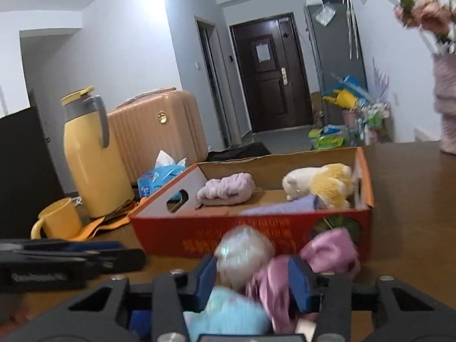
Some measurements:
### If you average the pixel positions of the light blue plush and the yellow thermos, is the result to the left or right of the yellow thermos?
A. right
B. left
A

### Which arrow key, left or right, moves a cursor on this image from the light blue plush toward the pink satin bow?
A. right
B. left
A

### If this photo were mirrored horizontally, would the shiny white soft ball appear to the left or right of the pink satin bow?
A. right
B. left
A

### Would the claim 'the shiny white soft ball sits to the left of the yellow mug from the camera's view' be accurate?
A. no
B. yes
A

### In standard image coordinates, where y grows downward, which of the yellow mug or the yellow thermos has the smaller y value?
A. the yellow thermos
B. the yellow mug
A

